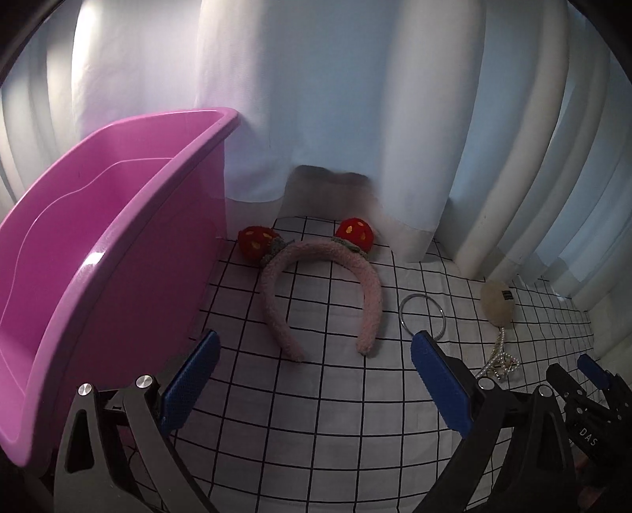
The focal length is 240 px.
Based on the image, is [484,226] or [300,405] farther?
[484,226]

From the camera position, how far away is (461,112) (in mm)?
177

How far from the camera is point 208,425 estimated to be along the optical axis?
0.191 metres

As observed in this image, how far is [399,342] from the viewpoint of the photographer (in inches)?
10.99

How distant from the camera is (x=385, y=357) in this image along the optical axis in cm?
26.5

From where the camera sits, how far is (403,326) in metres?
0.293

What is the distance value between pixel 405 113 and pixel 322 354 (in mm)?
287

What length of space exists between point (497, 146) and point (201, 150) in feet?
1.123

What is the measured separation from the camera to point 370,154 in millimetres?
316

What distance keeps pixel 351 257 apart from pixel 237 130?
0.211 m

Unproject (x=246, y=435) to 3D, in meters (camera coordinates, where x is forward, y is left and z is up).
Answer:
(0.192, 0.070, -0.172)

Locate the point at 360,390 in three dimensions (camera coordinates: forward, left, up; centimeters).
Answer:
(23.8, -4.8, -13.8)

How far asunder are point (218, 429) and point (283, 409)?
74 millimetres

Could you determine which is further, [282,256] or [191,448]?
[282,256]

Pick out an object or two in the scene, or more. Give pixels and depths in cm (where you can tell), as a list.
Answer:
- pink plastic bin [99,261]
- fuzzy pink headband [322,294]: 31.1 cm

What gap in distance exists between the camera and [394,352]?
270 mm

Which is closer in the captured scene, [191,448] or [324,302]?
[191,448]

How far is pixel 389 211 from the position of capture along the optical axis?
32.4 cm
